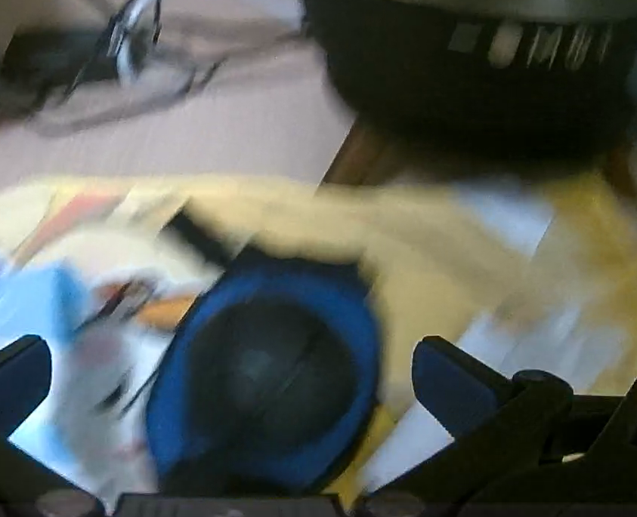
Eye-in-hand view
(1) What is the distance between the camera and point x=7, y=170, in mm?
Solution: It's about 370 millimetres away.
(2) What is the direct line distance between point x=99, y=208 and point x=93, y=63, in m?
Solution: roughly 0.163 metres
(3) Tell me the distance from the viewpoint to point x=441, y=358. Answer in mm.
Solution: 121 millimetres.
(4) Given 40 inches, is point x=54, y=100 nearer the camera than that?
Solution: yes
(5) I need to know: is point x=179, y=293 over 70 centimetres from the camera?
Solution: no
